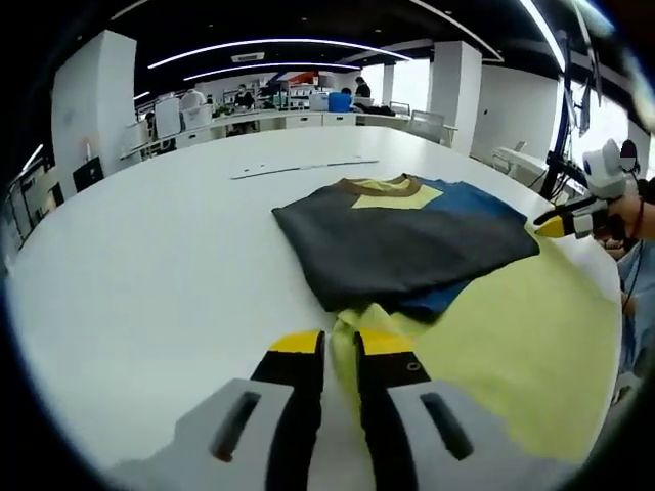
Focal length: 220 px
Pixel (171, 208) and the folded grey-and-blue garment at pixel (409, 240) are 13in apart.
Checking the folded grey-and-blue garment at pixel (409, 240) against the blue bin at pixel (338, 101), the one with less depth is the folded grey-and-blue garment.
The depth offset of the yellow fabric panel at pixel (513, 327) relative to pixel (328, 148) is -15in.
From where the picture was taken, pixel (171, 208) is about 10in away.
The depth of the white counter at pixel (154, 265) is 6in.
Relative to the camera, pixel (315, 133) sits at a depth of 28in.
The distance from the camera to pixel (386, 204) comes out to 10in.
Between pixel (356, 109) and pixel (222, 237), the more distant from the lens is pixel (356, 109).
